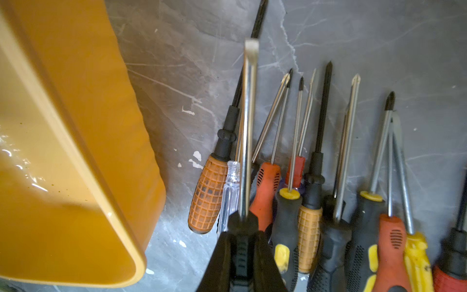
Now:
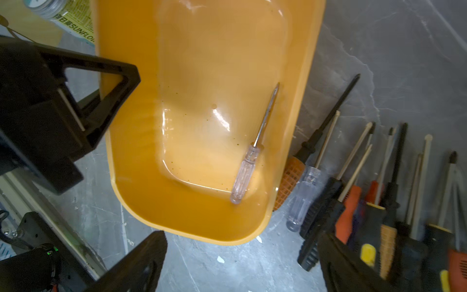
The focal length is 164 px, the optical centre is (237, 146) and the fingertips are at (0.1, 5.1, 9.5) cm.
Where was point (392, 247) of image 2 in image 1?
[316, 232]
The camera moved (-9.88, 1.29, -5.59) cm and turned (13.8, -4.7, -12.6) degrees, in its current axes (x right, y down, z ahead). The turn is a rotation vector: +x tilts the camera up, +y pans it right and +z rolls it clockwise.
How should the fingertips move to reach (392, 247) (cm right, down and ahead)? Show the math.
Same point in image 1: (316, 232)
Lens distortion: small
Corrected for the turn = (316, 232) rotated by (-13.8, 4.7, 12.6) degrees = (320, 319)
Parallax in x = 320 - 392 = -72 px
Pixels from centre = 320 - 237 = 83 px
Depth = (focal length × move right - pixels from centre × move ahead) / parallax = (164 × (-9.88) - 83 × (-5.59)) / (-72) = (-1620.32 - (-463.97)) / (-72) = -1156.35 / (-72) = 16.1 cm
Right of the camera ≈ 15.3 cm
Down from the camera ≈ 9.3 cm
From the fingertips = (right, down, depth) - fingertips = (15.3, 9.3, 16.1) - (0.1, 5.1, 9.5) = (15.2, 4.2, 6.6) cm
Would the fingertips close on that exact spot? no
